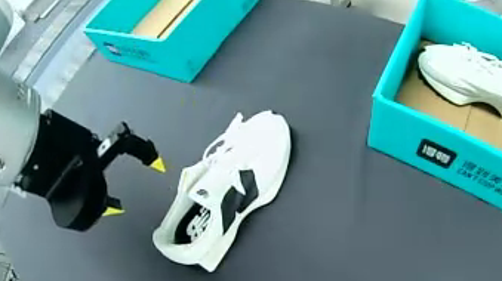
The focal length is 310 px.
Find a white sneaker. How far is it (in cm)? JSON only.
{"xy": [237, 178], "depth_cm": 45.3}
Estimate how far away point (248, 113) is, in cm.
57.9
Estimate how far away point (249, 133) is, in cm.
49.2
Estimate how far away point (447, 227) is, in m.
0.45
